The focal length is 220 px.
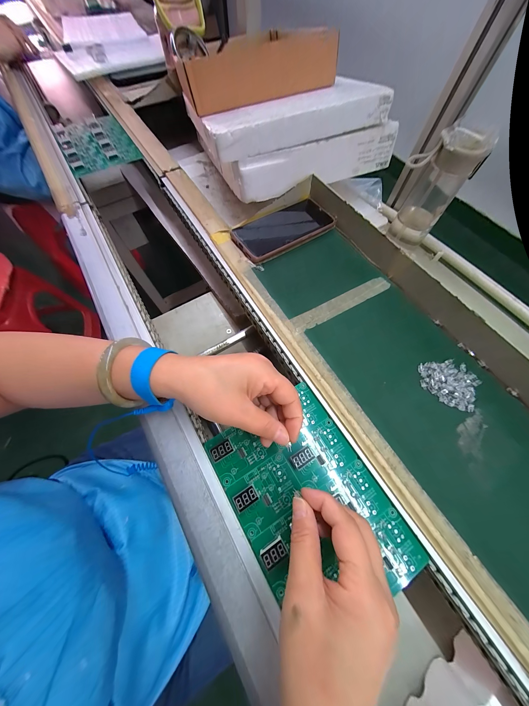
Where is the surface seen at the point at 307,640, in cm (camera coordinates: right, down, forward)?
(2.5, 16.5, 12.9)

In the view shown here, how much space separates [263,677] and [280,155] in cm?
58.6

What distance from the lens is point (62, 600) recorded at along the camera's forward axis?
0.14 metres

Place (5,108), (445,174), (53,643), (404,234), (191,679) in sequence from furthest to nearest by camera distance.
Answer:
1. (5,108)
2. (404,234)
3. (445,174)
4. (191,679)
5. (53,643)

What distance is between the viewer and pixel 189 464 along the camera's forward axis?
235mm

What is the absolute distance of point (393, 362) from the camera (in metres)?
0.28

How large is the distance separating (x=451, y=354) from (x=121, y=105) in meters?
1.01

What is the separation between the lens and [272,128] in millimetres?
322

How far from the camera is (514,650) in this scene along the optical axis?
0.608ft

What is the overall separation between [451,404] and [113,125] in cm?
93.5

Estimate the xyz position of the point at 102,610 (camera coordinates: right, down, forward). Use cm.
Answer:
(-12.6, 20.0, 17.4)

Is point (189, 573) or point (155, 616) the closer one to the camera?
point (155, 616)

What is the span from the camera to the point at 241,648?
0.18 m

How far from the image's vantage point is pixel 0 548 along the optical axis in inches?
5.77

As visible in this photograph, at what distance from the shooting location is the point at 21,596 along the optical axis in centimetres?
13.1

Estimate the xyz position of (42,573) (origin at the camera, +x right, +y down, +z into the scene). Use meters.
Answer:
(-0.146, 0.145, 0.147)

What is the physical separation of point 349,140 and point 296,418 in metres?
0.44

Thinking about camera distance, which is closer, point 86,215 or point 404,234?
point 86,215

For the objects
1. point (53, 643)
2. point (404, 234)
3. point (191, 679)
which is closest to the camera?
point (53, 643)

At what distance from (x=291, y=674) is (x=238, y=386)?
0.17 meters

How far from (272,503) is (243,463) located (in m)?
0.05

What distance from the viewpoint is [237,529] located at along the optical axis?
21.6cm

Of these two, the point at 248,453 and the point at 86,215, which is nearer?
the point at 248,453
